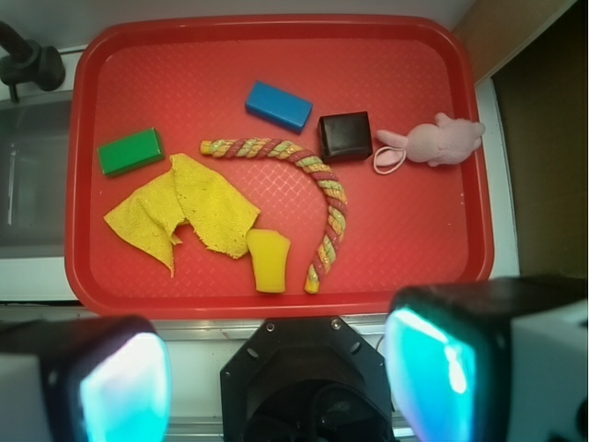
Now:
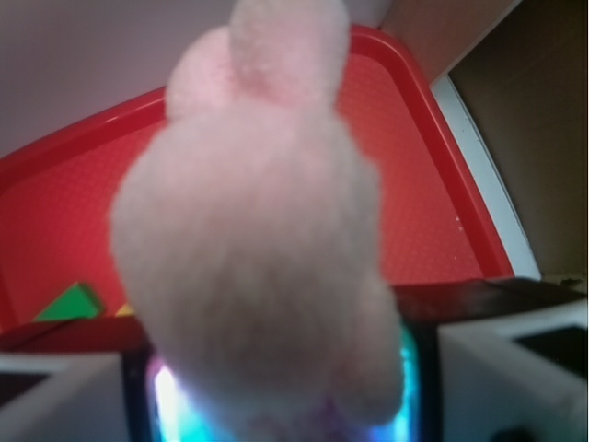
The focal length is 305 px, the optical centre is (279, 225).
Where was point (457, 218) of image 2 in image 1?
[462, 194]
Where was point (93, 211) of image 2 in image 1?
[184, 85]
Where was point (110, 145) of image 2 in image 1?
[214, 44]
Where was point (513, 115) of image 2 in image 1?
[534, 126]
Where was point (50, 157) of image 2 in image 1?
[167, 35]
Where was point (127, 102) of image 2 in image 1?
[239, 16]
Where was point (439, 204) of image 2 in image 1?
[451, 179]
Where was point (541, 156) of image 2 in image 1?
[546, 163]
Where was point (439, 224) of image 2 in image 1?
[445, 194]
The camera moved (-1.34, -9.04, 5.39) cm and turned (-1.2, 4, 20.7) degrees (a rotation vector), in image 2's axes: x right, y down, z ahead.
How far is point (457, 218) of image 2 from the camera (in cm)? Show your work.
Match in image 1: (462, 194)
Lens distortion: small
With the camera's turn undone = (462, 194) rotated by (1.2, -4, -20.7) degrees = (413, 132)
Shift in y = 132 − 218 = -86 px
Pixels from centre = 132 − 225 = -93 px
Depth = (focal length × move down − pixels from centre × move ahead) / shift = (305 × (-9.04) − (-93) × 5.39) / (-86) = (-2757.2 − (-501.27)) / (-86) = -2255.93 / (-86) = 26.2 cm
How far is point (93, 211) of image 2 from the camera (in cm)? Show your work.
Match in image 1: (184, 85)
Lens distortion: too large to triangulate
Depth ≈ 23.9 cm
